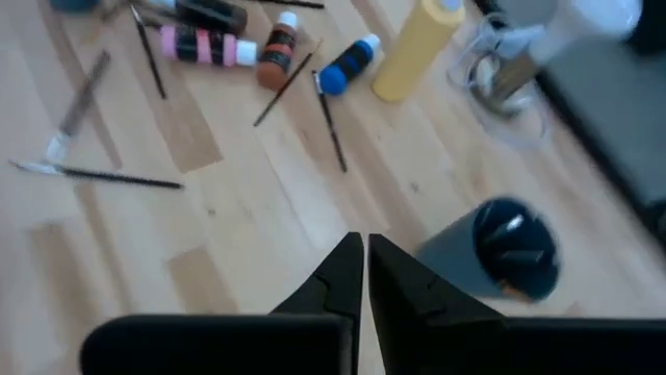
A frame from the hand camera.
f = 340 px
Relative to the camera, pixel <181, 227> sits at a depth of 321 millimetres.
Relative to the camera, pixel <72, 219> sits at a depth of 298 millimetres.
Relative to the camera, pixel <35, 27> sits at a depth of 350 millimetres.
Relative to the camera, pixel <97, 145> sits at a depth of 326 millimetres.
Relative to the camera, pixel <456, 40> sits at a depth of 525 millimetres.
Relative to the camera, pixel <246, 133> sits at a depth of 374 millimetres.
